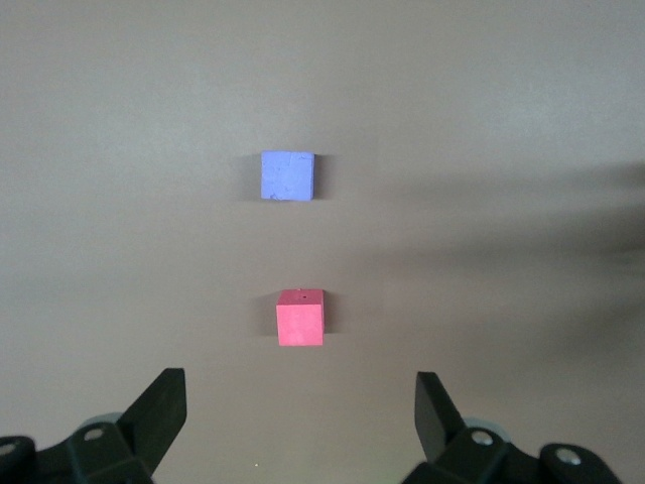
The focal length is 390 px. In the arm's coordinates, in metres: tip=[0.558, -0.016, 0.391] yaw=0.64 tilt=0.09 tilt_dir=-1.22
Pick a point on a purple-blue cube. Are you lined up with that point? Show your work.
Purple-blue cube: at (287, 170)
Where the gripper would land: (326, 240)
Offset right in the image ≈ -0.043 m
Offset up in the image ≈ 0.097 m
Image right, in the arm's axes = (cos(yaw), sin(yaw)) = (cos(0.64), sin(0.64)) = (0.802, 0.597)
Image up, in the arm's axes = (-sin(yaw), cos(yaw)) = (-0.597, 0.802)
Move = offset right × image right + offset up × image up = -0.043 × (0.802, 0.597) + 0.097 × (-0.597, 0.802) = (-0.092, 0.052) m
New position = tip + move = (0.558, -0.016) + (-0.092, 0.052) = (0.466, 0.036) m
Length of the move = √((-0.092)² + 0.052²) = 0.106 m
Lined up (within 0.02 m)? 0.106 ≥ 0.02, so no
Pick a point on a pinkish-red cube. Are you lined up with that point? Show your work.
Pinkish-red cube: at (300, 313)
Where the gripper would land: (326, 240)
Offset right in the image ≈ -0.033 m
Offset up in the image ≈ -0.088 m
Image right, in the arm's axes = (cos(yaw), sin(yaw)) = (cos(0.64), sin(0.64)) = (0.802, 0.597)
Image up, in the arm's axes = (-sin(yaw), cos(yaw)) = (-0.597, 0.802)
Move = offset right × image right + offset up × image up = -0.033 × (0.802, 0.597) + (-0.088) × (-0.597, 0.802) = (0.026, -0.090) m
New position = tip + move = (0.558, -0.016) + (0.026, -0.090) = (0.584, -0.106) m
Length of the move = √(0.026² + (-0.090)²) = 0.094 m
Lined up (within 0.02 m)? 0.094 ≥ 0.02, so no
